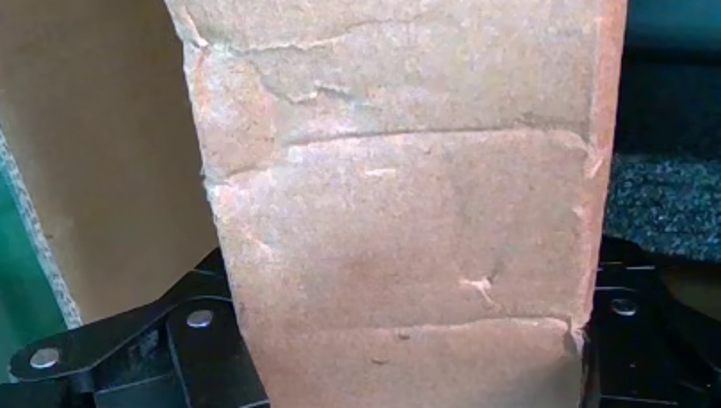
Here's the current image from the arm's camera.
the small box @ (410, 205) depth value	10.9 centimetres
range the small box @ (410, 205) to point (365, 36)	2.5 centimetres
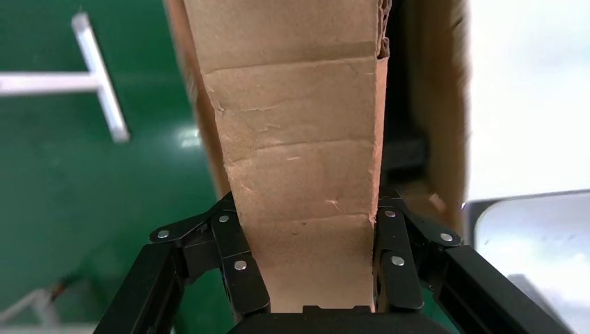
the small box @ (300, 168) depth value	10.8 centimetres
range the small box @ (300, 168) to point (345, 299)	7.0 centimetres
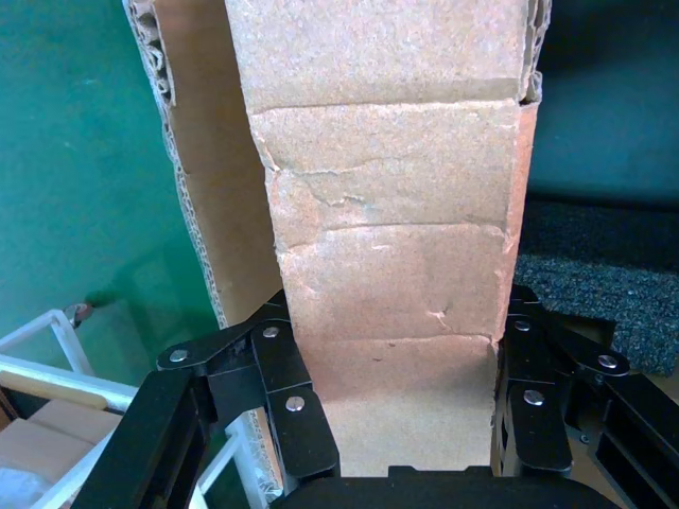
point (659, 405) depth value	9.1 centimetres
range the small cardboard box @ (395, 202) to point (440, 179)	1.1 centimetres
